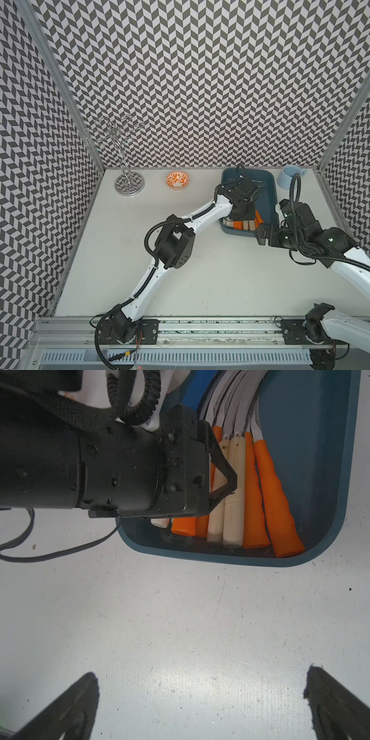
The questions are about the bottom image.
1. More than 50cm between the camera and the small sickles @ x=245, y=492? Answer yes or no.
No
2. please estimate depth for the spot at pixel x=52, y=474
11.2cm
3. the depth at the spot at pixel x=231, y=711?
25.9cm
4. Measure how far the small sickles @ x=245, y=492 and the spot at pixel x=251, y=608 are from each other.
13.6cm
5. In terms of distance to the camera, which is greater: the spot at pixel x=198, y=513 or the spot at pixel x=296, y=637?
The spot at pixel x=296, y=637
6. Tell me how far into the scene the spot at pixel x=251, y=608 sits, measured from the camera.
26.5cm
